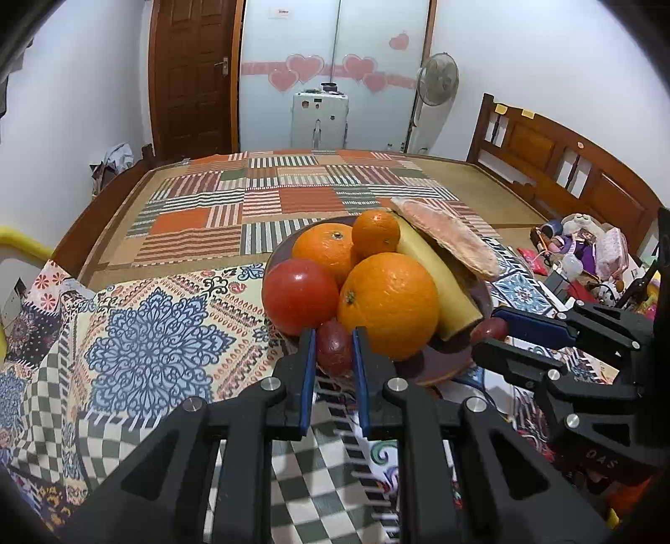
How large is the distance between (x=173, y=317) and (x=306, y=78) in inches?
79.70

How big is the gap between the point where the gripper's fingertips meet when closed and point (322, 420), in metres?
0.061

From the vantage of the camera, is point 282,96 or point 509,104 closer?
point 509,104

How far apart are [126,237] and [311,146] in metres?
1.364

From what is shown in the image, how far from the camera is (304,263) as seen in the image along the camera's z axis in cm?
15.5

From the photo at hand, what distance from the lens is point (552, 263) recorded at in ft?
2.116

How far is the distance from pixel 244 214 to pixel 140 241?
0.313 meters

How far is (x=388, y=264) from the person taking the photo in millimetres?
143

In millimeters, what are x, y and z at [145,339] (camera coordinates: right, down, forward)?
(-159, 58, 167)

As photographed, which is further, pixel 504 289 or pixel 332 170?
pixel 332 170

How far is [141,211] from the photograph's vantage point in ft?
2.158

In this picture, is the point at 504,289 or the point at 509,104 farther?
the point at 509,104

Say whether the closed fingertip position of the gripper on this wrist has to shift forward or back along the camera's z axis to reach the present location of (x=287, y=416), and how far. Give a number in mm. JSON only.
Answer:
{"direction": "back", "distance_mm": 61}

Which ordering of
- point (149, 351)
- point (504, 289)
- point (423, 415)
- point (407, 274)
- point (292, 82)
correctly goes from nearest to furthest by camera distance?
1. point (423, 415)
2. point (407, 274)
3. point (149, 351)
4. point (504, 289)
5. point (292, 82)

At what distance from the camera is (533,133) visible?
37.23 inches

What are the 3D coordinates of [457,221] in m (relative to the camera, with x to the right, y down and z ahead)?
(0.103, -0.041, 0.198)

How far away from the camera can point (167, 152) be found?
202.1 cm

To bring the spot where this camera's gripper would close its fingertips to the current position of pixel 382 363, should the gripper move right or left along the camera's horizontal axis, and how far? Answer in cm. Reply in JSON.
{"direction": "right", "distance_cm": 1.8}

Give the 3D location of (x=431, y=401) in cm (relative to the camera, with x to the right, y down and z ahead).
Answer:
(3.0, 4.1, 6.9)

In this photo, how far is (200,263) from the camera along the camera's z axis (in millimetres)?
509

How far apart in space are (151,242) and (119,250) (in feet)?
0.351

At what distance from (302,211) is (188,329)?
22.15 inches

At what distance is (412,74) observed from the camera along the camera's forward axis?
65.38 inches

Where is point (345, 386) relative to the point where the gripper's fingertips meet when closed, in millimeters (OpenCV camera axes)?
(7, 43, 30)

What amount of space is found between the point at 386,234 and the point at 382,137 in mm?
2196

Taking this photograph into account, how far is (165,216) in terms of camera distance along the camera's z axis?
0.638 m

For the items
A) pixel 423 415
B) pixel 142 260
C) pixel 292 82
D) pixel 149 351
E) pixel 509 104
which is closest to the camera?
pixel 423 415
